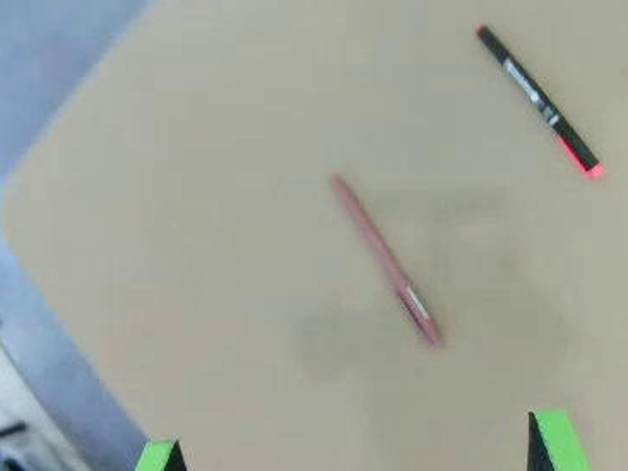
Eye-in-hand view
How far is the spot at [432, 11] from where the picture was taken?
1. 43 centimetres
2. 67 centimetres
1. 43 centimetres
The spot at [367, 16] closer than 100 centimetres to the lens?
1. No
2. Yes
2. Yes
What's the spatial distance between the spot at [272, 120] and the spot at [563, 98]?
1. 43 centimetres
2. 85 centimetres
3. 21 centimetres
3. 21 centimetres
